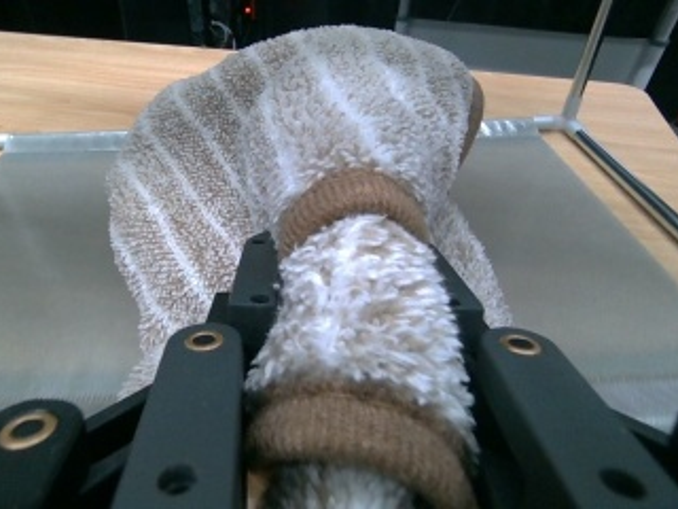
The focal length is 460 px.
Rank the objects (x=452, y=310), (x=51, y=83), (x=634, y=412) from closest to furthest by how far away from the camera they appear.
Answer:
(x=452, y=310), (x=634, y=412), (x=51, y=83)

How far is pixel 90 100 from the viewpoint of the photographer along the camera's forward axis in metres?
0.415

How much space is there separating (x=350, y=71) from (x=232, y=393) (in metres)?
0.092

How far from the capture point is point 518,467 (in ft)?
0.213

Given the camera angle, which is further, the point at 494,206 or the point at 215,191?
the point at 494,206

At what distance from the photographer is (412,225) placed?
0.304 ft

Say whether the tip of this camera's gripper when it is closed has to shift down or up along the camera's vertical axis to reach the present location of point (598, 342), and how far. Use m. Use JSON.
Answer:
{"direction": "down", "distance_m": 0.035}

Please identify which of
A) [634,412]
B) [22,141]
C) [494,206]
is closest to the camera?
[634,412]

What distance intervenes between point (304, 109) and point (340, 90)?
10 mm

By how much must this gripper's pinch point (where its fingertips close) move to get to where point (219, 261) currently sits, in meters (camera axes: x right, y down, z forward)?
(-0.030, -0.005, 0.007)

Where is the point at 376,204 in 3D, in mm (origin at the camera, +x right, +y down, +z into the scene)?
(7, -10, 91)

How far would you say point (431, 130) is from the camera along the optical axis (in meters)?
0.119

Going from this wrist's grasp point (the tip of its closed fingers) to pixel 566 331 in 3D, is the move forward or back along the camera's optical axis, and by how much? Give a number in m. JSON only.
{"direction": "forward", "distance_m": 0.117}

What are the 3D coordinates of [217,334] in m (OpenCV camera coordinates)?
(-0.021, 0.013, 0.077)

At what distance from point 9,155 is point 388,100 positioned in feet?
1.148

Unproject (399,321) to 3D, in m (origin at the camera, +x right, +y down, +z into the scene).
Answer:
(0.009, 0.010, 0.073)

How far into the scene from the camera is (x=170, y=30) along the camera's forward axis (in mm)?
1415

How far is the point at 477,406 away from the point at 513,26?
186.3 centimetres

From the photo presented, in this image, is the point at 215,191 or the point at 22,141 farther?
the point at 22,141

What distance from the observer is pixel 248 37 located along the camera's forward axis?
1.795m

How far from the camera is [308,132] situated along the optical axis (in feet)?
0.359

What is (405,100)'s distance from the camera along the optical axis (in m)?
0.119

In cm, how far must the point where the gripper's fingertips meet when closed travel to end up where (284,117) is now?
4.3

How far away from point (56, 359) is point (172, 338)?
167mm

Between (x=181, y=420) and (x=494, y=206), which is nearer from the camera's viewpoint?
(x=181, y=420)

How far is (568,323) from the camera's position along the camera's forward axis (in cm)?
23.4

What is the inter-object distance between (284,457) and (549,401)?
36 mm
